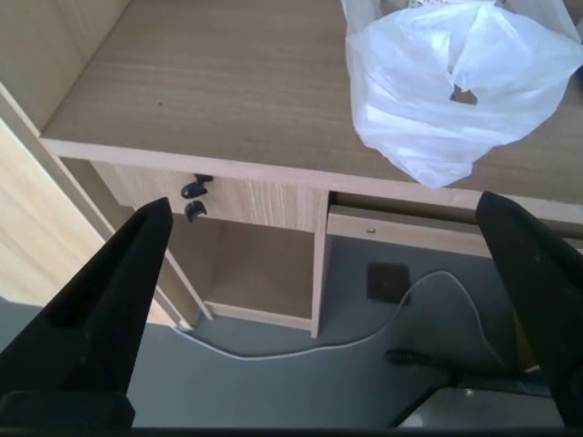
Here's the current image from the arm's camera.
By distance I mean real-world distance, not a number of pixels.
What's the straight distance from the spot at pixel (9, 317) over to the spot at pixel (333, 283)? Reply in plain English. Best guess: 89.8 centimetres.
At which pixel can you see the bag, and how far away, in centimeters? (456, 84), 27.0 centimetres
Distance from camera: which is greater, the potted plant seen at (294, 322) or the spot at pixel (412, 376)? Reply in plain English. There isn't a potted plant in this view.
